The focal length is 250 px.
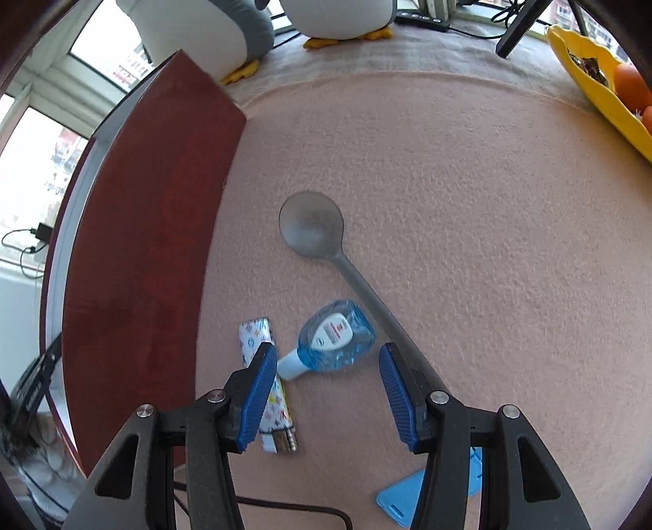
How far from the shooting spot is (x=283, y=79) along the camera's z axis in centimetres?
19.6

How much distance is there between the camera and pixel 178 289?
0.148m

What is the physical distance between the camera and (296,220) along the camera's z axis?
0.468ft

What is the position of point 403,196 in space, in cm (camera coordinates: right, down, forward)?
(4.4, -5.0, 13.5)

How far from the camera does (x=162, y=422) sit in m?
0.064

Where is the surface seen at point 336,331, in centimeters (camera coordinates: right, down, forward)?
(0.4, 2.2, 11.4)

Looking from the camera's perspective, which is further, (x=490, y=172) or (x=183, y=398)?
(x=183, y=398)

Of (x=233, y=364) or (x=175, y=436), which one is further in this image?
(x=233, y=364)

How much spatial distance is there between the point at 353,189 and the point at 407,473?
0.562ft

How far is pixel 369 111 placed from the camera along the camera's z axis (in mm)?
153

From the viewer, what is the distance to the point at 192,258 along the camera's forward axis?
0.523 ft

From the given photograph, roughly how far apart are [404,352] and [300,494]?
119 mm

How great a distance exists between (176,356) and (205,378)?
27 mm

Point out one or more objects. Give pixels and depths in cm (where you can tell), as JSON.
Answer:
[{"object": "grey spoon", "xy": [326, 245], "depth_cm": 14.0}, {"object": "small blue bottle", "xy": [332, 341], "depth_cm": 11.5}, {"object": "patterned tube", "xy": [277, 411], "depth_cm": 12.7}, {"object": "light blue clip", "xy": [412, 497]}]

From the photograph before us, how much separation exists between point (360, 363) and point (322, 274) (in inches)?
2.11

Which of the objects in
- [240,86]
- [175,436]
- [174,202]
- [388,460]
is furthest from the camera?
[240,86]

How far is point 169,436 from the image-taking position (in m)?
0.060

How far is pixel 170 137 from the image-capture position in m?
0.120
